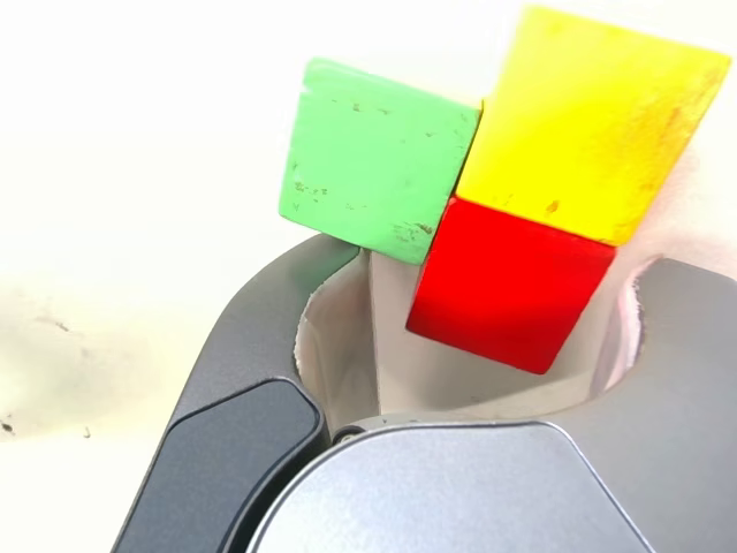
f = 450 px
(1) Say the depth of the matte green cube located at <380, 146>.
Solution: 9.7 centimeters
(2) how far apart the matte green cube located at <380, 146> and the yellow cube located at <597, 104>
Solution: 4.3 centimeters
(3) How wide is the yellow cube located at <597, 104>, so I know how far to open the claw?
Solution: 3.8 centimeters
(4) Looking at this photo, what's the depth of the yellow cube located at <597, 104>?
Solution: 8.5 centimeters
